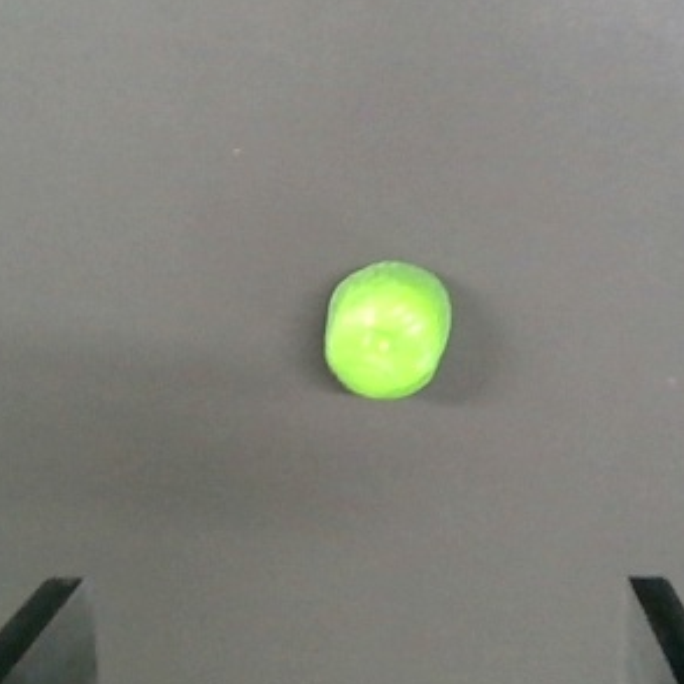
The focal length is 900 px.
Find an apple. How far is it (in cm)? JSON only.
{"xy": [392, 329], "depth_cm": 48.0}
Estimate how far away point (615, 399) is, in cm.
54.5
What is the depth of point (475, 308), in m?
0.539
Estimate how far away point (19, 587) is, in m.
0.586
